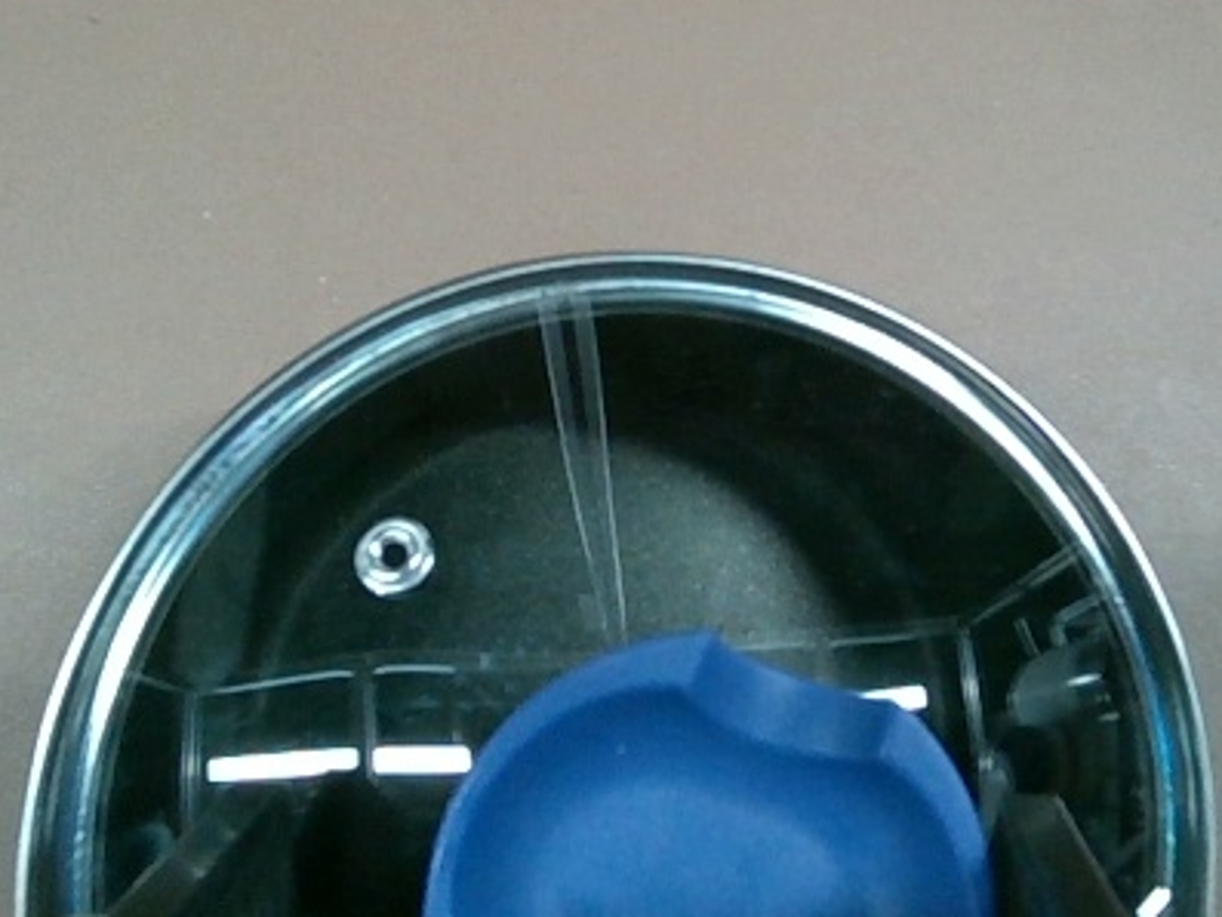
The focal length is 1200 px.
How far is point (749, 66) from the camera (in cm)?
28.6
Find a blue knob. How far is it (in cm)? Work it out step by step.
Location: (709, 896)
Edges: (426, 884), (989, 884)
Size in pixels = 989 - 426 = 563 px
Physical size: about 5.9 cm
Distance = focal length * physical size / size in pixels = 1200 * 5.9 / 563 = 12.6 cm
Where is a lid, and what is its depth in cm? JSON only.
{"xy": [743, 456], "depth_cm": 24.3}
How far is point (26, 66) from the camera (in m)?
0.258
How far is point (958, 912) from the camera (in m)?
0.127
